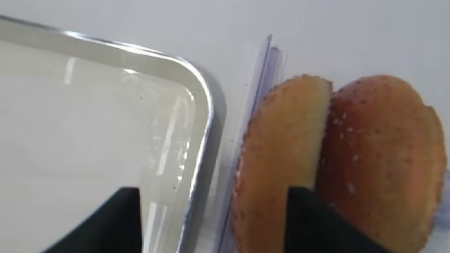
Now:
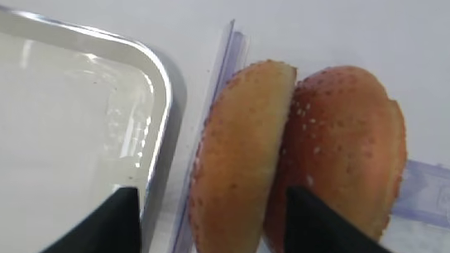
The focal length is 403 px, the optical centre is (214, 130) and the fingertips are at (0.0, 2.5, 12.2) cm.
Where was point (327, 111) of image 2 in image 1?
[364, 119]
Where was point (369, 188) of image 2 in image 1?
[410, 194]
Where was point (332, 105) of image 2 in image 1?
[368, 113]
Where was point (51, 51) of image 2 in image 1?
[95, 68]
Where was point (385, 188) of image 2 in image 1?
[426, 193]
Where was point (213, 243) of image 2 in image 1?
out of view
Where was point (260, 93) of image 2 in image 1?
[296, 108]
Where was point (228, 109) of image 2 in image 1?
[266, 125]
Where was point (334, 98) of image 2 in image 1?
[370, 107]
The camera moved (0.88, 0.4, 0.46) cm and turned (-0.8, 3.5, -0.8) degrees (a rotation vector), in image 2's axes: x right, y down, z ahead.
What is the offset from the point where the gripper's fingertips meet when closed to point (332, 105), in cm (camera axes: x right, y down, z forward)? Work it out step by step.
In image 1: (368, 113)
Lens distortion: small
With the camera's turn undone = (368, 113) rotated by (0.8, -3.5, 0.8) degrees = (341, 110)
Disparity in x = 341 - 332 = 9 px, too small to triangulate
Estimated depth ≈ 15.4 cm
Right of the camera = (x - centre x) · depth / focal length = (332 - 214) · 15.4 / 403 = 4.5 cm
Down from the camera = (y - centre y) · depth / focal length = (105 - 130) · 15.4 / 403 = -1.0 cm
Offset = (right, down, depth) - fingertips = (4.5, -1.0, 15.4) - (0.0, 2.5, 12.2) = (4.5, -3.5, 3.2) cm
Would closing now pinch that exact spot? no
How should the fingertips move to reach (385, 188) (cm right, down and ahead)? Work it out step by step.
In image 1: (426, 193)
Lens distortion: small
With the camera's turn undone = (426, 193) rotated by (0.8, -3.5, 0.8) degrees = (394, 188)
Disparity in x = 394 - 385 = 9 px, too small to triangulate
Estimated depth ≈ 13.9 cm
Right of the camera = (x - centre x) · depth / focal length = (385 - 214) · 13.9 / 403 = 5.9 cm
Down from the camera = (y - centre y) · depth / focal length = (188 - 130) · 13.9 / 403 = 2.0 cm
Offset = (right, down, depth) - fingertips = (5.9, 2.0, 13.9) - (0.0, 2.5, 12.2) = (5.9, -0.5, 1.7) cm
Would closing now pinch that exact spot? no
